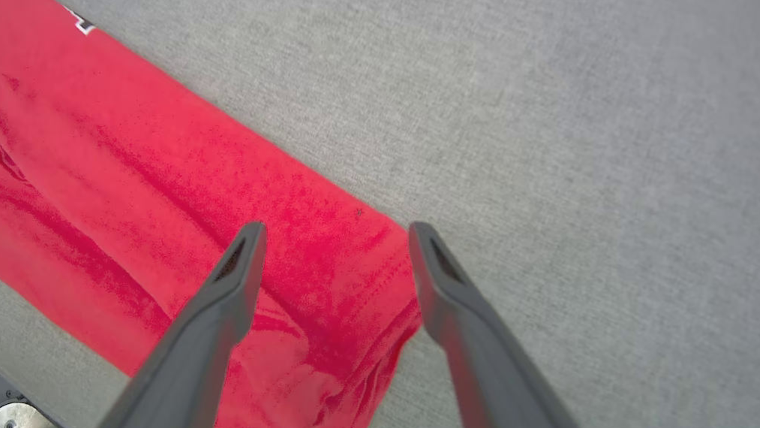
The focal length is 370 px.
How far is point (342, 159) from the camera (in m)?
0.186
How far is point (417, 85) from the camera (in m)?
0.191
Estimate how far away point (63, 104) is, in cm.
20.2
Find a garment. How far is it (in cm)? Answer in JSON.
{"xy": [94, 180], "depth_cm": 18.7}
